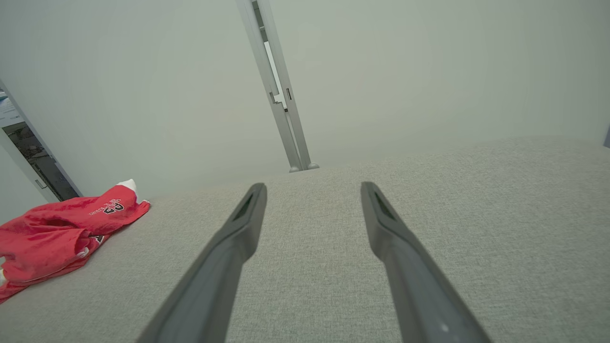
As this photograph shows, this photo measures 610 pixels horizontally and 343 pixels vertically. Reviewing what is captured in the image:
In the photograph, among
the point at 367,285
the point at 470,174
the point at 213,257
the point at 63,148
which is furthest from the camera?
the point at 63,148

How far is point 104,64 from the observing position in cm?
74.4

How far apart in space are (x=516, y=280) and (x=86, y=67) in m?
1.15

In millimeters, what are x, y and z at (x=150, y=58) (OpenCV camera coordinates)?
(-478, -348, 721)

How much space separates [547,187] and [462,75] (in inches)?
18.52

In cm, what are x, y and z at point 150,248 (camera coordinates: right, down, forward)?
(-24.3, 12.3, 36.8)

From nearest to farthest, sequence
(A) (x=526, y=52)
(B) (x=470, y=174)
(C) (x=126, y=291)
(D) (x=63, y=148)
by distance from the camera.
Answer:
(C) (x=126, y=291) < (B) (x=470, y=174) < (A) (x=526, y=52) < (D) (x=63, y=148)

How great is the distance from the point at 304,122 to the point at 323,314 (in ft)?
2.01

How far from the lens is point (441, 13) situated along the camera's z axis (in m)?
0.57

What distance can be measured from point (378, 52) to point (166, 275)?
2.228 feet

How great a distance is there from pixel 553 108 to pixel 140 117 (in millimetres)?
1279

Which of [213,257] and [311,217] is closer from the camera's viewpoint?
[213,257]

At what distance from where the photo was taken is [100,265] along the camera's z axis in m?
0.36

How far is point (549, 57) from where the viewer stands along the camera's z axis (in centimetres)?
57.7

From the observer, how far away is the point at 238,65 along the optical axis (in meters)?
0.70

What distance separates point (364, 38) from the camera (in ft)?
2.04

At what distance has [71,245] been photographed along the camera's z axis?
368 mm

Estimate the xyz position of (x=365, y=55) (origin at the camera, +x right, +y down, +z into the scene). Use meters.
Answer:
(0.167, -0.313, 0.640)

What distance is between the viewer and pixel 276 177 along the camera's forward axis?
0.49 meters

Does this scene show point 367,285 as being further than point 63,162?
No

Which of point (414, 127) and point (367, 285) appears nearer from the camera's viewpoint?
point (367, 285)

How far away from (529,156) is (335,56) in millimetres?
495

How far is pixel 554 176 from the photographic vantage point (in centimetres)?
29.0
